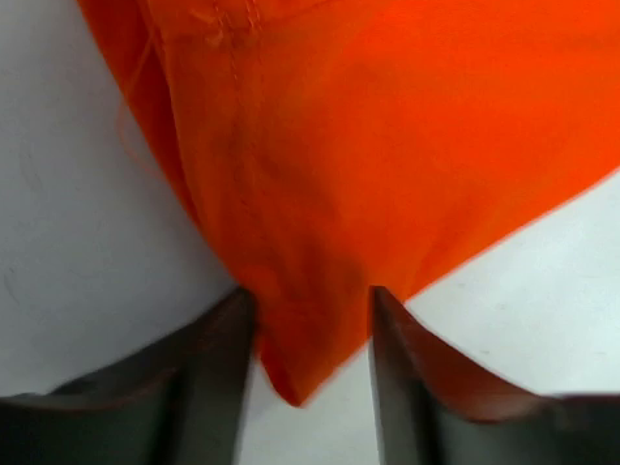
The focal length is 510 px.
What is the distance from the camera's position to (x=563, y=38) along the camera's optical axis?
6.59 inches

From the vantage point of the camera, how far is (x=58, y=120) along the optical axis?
4.31 inches

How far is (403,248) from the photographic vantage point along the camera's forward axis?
0.166 metres

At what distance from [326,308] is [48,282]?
7.4 cm

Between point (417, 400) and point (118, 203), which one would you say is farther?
point (118, 203)

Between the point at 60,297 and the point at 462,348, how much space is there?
16.9 centimetres

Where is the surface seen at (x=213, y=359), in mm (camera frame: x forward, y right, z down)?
(98, -18, 24)

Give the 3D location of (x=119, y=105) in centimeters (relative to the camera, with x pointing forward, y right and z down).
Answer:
(11.5, -4.2, -2.8)

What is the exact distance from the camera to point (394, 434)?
8.1 cm

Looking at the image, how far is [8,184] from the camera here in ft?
0.359

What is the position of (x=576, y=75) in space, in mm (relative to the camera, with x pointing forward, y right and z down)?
(179, 96, -57)

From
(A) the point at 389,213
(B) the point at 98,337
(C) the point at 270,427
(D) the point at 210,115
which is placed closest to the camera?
(D) the point at 210,115

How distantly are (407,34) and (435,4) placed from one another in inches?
0.45

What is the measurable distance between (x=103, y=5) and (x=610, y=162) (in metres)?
0.200

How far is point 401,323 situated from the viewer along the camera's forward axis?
0.109 meters

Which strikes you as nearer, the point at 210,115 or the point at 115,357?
the point at 210,115

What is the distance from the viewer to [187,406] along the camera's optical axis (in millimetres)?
81

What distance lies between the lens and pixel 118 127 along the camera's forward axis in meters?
0.116

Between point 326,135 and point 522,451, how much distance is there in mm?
103

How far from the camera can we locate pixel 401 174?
154 mm

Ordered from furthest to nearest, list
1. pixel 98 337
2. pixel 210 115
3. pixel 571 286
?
1. pixel 571 286
2. pixel 98 337
3. pixel 210 115

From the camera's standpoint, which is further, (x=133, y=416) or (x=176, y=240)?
(x=176, y=240)

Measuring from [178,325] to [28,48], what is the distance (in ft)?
0.254
